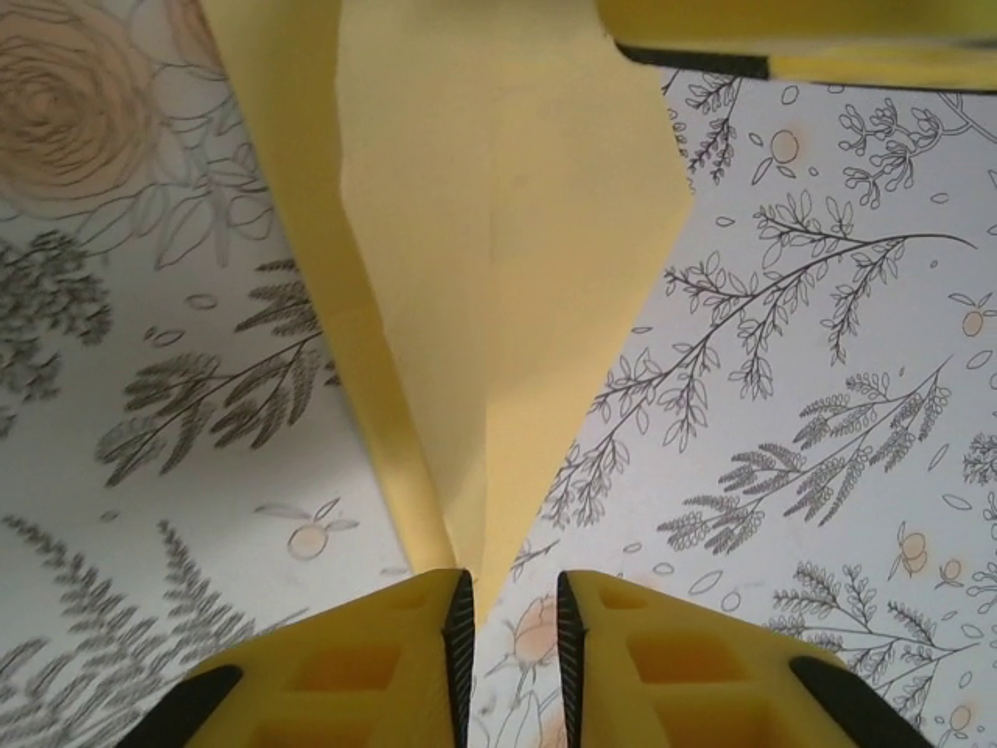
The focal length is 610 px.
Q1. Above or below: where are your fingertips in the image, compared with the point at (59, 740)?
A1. In the image, the fingertips are above the point at (59, 740).

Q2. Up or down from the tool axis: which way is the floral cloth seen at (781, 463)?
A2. Move down.

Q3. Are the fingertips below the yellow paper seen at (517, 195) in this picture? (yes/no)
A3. Yes.

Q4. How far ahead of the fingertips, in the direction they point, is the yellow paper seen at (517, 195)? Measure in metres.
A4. 0.08 metres in the pointing direction.

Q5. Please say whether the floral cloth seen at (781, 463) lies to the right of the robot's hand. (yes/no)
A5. yes

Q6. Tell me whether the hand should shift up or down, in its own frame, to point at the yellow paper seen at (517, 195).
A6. Move the gripper up.

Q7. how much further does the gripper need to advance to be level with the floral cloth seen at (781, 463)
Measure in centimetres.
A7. I'd say 8 centimetres.

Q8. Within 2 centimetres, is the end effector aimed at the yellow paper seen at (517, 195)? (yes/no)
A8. no

